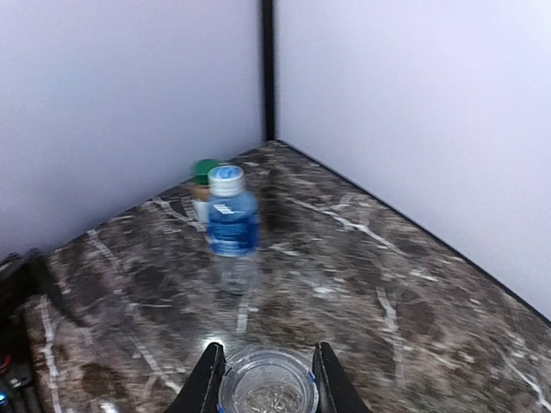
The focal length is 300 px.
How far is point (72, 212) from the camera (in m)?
0.543
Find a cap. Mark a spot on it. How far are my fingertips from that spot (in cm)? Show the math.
Where the fingertips would meet: pixel (268, 356), depth ≈ 9.4 cm
Cap: pixel (226, 180), depth ≈ 31.8 cm
Forward = object depth - fingertip depth = 31.8 - 9.4 = 22.4 cm
Right of the fingertips ≈ -4.4 cm
Down from the fingertips ≈ -8.1 cm
Total distance = sqrt(forward^2 + right^2 + down^2) = sqrt(22.4^2 + (-4.4)^2 + (-8.1)^2) = 24.2 cm
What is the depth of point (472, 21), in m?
0.304
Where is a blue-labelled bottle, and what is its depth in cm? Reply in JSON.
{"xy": [234, 223], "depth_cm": 33.9}
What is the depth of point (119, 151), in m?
0.559
